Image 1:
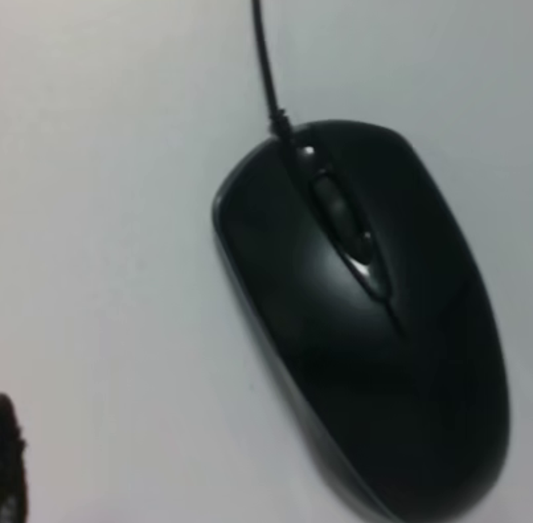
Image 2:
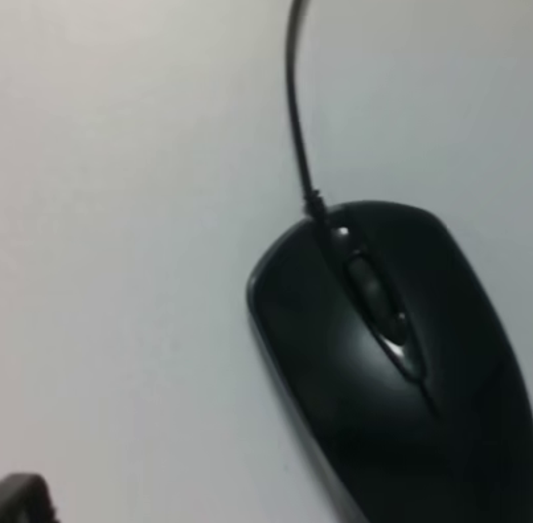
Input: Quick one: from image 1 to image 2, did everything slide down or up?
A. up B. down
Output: B
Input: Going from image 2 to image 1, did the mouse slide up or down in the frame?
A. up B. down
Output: A
